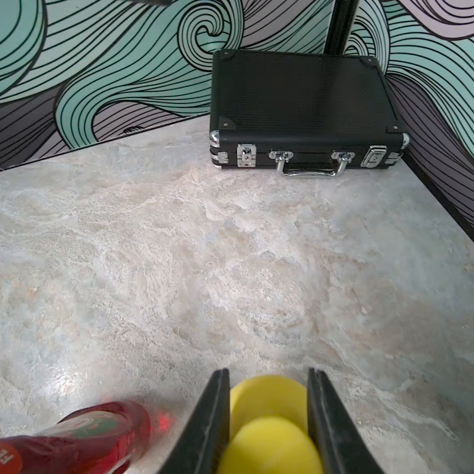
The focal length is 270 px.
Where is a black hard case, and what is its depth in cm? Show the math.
Position in the image: (313, 106)
Edge pixels: (211, 107), (399, 113)
Size in pixels = √((399 − 211)² + (113 − 107)²) = 188 px
Physical size ≈ 29.3 cm
Depth = focal length × physical size / size in pixels = 270 × 29.3 / 188 = 42.1 cm
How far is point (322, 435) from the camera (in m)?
0.071
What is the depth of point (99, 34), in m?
0.376
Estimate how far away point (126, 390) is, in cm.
28.1
